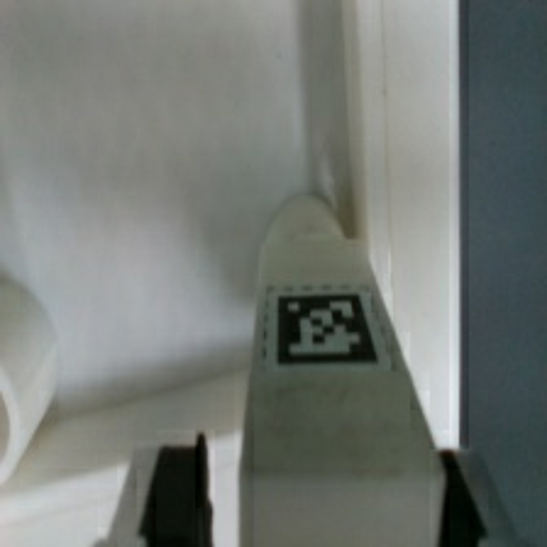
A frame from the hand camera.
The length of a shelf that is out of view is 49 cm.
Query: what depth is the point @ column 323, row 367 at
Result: The distance between the lens and the point @ column 323, row 367 is 76 millimetres.
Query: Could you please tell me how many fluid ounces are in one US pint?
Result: There are 16 US fluid ounces in one US pint.
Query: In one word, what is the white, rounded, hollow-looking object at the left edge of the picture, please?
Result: Tube
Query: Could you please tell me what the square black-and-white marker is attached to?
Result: The pale gripper part
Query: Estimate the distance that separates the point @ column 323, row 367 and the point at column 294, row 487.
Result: As the crow flies, the point @ column 323, row 367 to the point at column 294, row 487 is 21 millimetres.
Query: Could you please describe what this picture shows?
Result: A blurry close-up shows a pale gripper part with a square black-and-white marker on it, in front of white surfaces, with a rounded white object at the left and a dark grey-blue area at the right.
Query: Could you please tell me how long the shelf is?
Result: 49 cm
